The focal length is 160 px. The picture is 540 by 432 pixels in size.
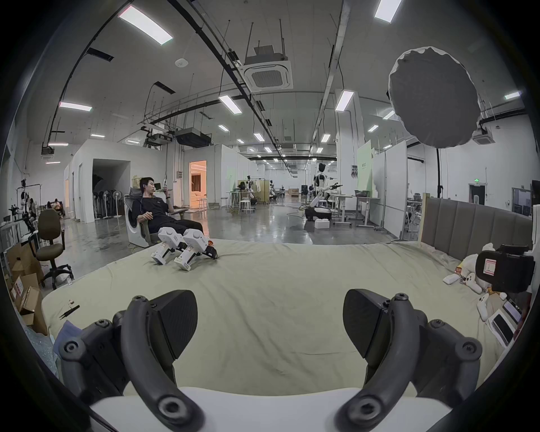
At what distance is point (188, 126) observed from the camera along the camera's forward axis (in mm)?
5788

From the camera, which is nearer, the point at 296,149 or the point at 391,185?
the point at 391,185

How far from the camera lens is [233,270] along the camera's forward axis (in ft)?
2.197

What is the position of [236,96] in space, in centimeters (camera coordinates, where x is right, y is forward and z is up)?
(-95.8, 366.8, 343.7)

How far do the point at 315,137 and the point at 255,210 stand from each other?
4529 millimetres

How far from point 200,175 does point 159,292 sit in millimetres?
7267

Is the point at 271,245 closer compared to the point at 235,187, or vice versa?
the point at 271,245

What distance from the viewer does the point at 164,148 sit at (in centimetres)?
612.6

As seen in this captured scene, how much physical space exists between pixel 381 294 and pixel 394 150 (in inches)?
122.25

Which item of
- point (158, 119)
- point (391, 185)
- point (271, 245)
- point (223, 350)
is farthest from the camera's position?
point (158, 119)

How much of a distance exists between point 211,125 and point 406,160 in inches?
291.35

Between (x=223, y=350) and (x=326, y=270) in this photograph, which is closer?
(x=223, y=350)

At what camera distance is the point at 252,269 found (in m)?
0.687

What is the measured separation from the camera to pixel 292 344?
0.967ft

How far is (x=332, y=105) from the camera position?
5117mm

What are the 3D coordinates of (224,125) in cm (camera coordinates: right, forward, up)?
(-215.1, 655.7, 429.8)

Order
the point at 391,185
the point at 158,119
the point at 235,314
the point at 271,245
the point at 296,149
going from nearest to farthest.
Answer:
the point at 235,314 → the point at 271,245 → the point at 391,185 → the point at 158,119 → the point at 296,149

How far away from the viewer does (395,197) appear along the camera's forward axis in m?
2.410

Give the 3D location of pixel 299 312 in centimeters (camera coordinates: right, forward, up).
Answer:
(8.7, 41.5, -28.4)

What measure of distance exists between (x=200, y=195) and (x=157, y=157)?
9.144 feet

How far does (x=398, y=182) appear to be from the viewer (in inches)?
88.86

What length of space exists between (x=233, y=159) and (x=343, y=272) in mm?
7383

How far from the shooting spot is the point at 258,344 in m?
0.297
